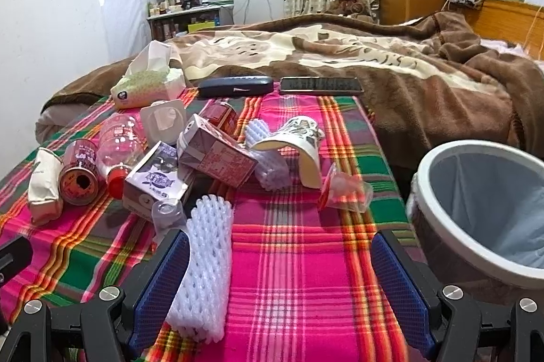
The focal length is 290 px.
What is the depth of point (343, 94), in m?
0.517
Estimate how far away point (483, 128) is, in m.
0.646
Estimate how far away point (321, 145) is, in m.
0.362
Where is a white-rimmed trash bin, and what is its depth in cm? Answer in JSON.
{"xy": [502, 229], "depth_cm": 32.1}
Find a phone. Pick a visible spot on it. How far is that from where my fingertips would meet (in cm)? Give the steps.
Where the fingertips would meet: at (279, 241), depth: about 12.9 cm
Phone: at (330, 86), depth: about 53.1 cm
Ahead = object depth - fingertip depth = 53.1 - 12.9 = 40.2 cm
Right of the fingertips: about 10.0 cm
Down from the fingertips: about -17.6 cm
Total distance = sqrt(ahead^2 + right^2 + down^2) = sqrt(40.2^2 + 10.0^2 + (-17.6)^2) = 45.0 cm
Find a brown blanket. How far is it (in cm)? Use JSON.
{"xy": [434, 86], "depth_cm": 70.1}
